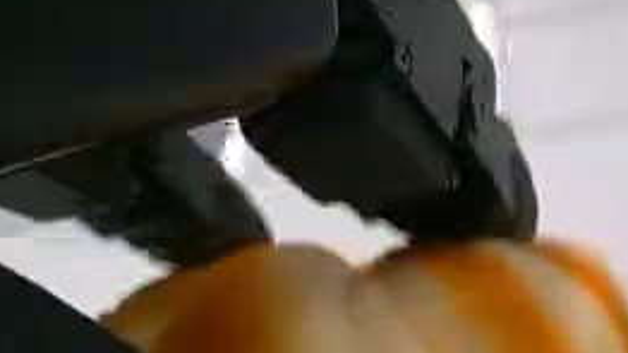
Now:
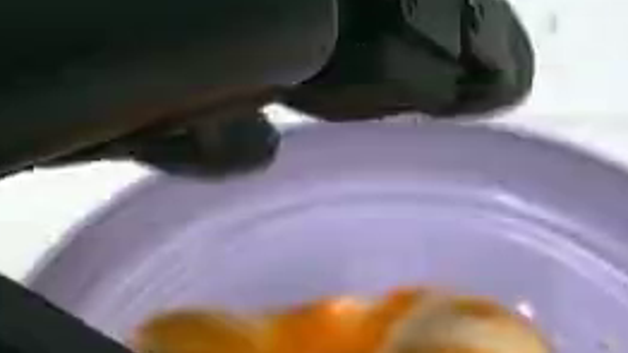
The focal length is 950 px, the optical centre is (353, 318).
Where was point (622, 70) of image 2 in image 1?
out of view
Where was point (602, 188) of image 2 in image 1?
out of view
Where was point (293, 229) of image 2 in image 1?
out of view
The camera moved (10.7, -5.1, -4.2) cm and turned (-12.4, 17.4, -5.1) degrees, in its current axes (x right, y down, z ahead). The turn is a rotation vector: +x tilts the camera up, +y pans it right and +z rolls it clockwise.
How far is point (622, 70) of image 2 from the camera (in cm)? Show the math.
Same point in image 1: out of view, so can't triangulate
Estimated depth ~ 33.6 cm
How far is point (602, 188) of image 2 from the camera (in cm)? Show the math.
Same point in image 1: out of view, so can't triangulate
Estimated depth ~ 25.9 cm
